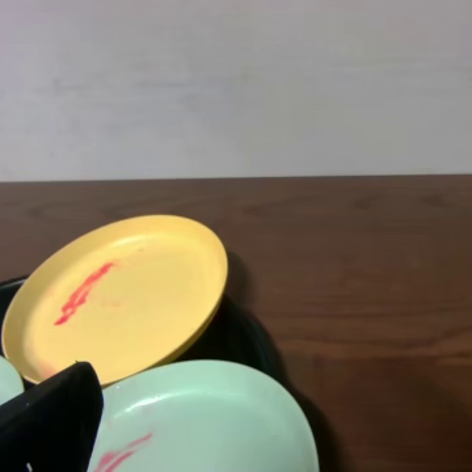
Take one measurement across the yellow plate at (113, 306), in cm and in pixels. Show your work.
Real size ≈ 17.6 cm
Edge pixels: (2, 345), (226, 258)
Size in the image = √((226 - 2)² + (345 - 258)²) = 240 px
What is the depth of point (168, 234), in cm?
39.9
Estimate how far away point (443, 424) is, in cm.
26.7
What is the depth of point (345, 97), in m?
0.555
